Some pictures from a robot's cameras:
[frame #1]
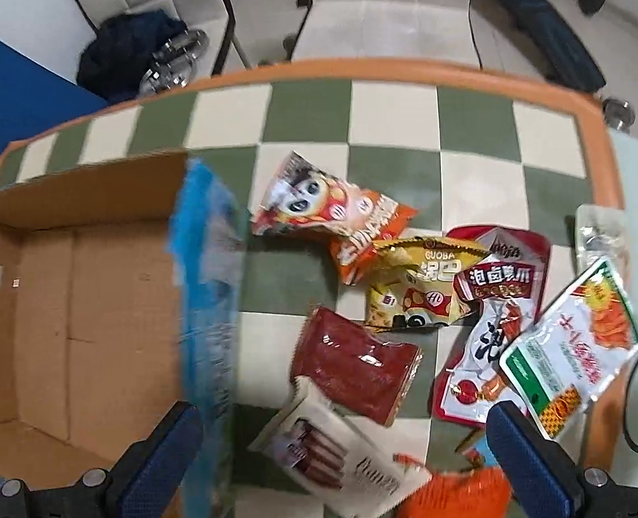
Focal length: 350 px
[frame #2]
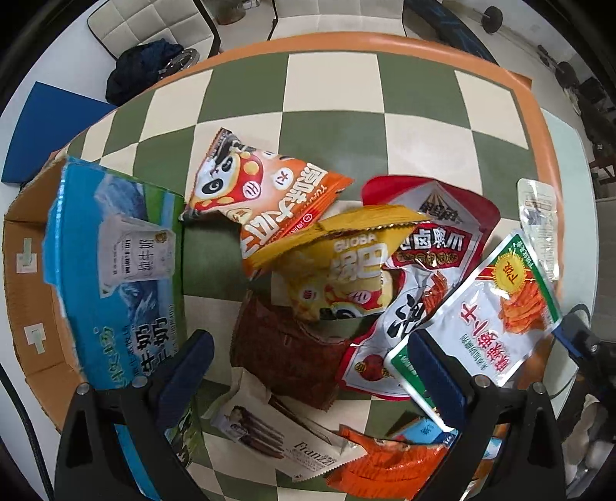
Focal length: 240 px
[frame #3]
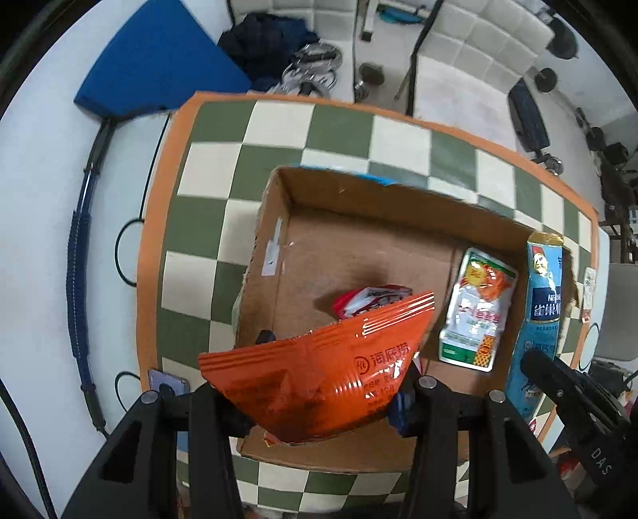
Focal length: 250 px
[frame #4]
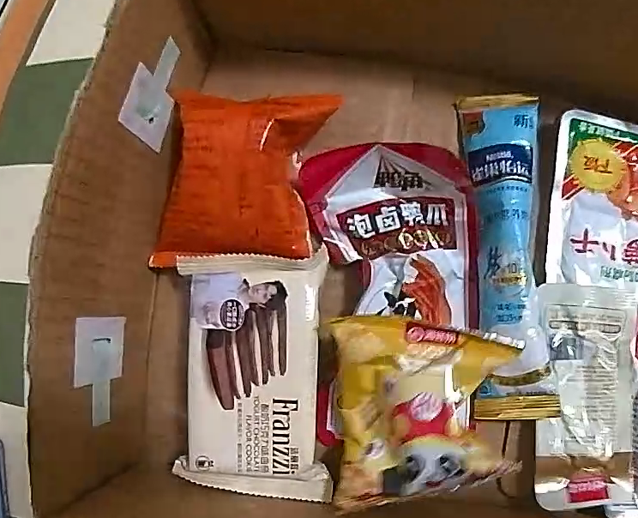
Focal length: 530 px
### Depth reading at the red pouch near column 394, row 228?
I'd estimate 256 mm.

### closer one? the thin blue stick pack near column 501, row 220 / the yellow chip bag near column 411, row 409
The yellow chip bag is nearer.

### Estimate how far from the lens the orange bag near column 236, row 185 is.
It's about 238 mm away.

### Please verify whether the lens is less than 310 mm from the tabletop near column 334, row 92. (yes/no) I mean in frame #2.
Yes.

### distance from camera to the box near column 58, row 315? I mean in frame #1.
About 318 mm from the camera.

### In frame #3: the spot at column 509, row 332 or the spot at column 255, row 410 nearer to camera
The spot at column 255, row 410, by the look of it.

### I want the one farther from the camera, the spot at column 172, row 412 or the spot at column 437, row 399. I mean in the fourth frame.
The more distant is the spot at column 172, row 412.

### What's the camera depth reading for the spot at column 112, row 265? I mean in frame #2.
About 113 mm.

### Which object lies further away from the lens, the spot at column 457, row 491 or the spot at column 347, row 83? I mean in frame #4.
The spot at column 347, row 83, I'd say.

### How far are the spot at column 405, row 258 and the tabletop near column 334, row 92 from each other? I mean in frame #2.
165 mm or so.

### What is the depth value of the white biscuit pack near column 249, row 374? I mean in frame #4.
Roughly 234 mm from the viewpoint.

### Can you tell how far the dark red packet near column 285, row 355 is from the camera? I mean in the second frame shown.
183 mm, roughly.

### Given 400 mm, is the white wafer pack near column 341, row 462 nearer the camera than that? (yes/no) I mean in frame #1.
Yes.

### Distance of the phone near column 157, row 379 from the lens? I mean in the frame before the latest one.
Its depth is about 268 mm.

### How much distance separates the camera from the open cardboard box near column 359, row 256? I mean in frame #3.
The depth is 262 mm.

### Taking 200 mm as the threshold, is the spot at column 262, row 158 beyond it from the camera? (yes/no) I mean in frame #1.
Yes.

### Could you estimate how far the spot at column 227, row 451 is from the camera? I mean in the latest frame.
Its depth is about 228 mm.

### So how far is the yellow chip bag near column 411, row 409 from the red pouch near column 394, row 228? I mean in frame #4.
Looks like 90 mm.

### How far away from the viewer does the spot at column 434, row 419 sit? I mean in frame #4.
It's 205 mm away.

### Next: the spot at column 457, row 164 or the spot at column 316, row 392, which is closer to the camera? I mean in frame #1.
the spot at column 316, row 392

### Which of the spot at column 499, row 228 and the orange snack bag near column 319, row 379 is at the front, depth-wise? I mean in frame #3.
The orange snack bag near column 319, row 379.

